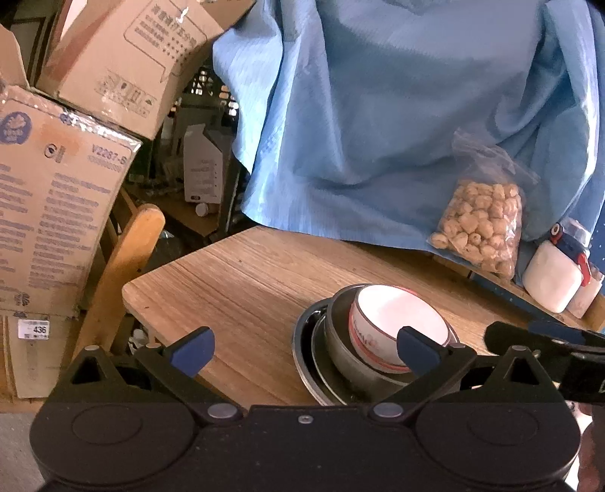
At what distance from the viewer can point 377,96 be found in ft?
1.25

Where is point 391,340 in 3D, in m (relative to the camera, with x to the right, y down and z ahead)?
(0.061, 0.056, 0.187)

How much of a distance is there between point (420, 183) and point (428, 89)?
0.597 ft

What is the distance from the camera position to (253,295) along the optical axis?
293 millimetres

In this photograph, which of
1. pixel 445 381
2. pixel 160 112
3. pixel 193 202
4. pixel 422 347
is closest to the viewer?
pixel 445 381

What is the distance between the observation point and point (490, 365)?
0.244 ft

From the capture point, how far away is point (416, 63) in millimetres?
315

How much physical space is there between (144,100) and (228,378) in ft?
1.07

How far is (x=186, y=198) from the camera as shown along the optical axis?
20.03 inches

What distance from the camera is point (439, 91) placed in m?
0.34

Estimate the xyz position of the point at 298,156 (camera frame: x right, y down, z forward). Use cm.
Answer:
(-1.1, -16.7, 43.2)

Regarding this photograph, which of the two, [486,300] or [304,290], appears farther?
[486,300]

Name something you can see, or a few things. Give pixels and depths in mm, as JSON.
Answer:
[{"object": "metal bowl", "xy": [340, 350], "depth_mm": 191}, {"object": "blue cloth", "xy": [378, 133], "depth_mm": 416}, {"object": "wooden table", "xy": [246, 284], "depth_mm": 306}, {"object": "wooden chair", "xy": [125, 257], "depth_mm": 307}, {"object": "dark metal plate", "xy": [304, 341], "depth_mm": 217}]

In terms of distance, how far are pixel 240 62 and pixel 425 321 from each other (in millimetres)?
335

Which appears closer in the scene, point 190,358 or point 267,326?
point 190,358

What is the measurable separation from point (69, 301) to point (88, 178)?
17.6cm

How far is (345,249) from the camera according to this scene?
461 millimetres

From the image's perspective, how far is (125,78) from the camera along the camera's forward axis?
8.80 inches
